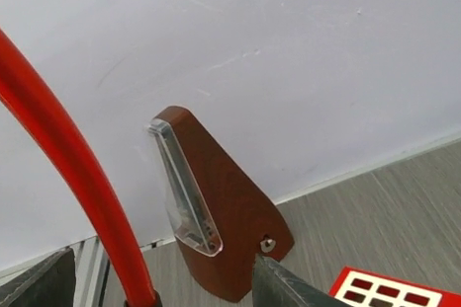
my fingertips and the brown metronome seen at (x=222, y=212): how far apart (inches)?
10.8

Quick one: fingertip distance to the red brick seen at (x=404, y=301) (inches)?
10.6

